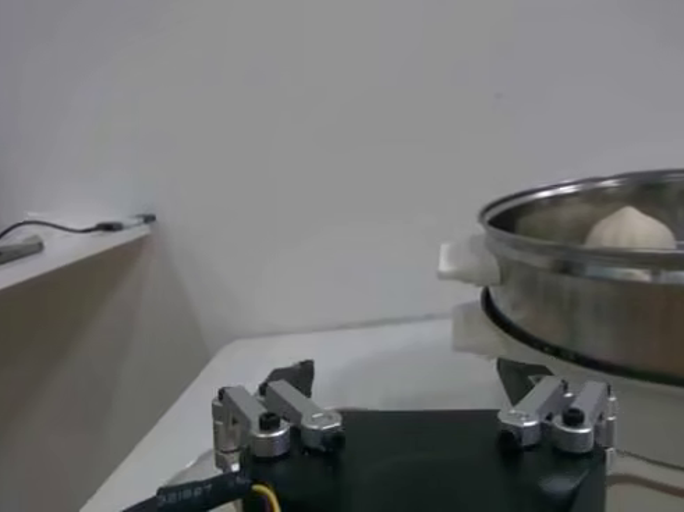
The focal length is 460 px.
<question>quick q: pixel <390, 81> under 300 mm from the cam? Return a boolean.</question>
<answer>False</answer>
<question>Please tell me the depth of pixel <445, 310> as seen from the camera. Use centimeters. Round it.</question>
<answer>71</answer>
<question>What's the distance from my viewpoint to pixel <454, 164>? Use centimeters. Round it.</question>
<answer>65</answer>
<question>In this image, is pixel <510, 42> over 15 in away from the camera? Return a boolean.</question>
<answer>True</answer>
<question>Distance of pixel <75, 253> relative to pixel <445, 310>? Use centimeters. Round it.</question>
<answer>51</answer>
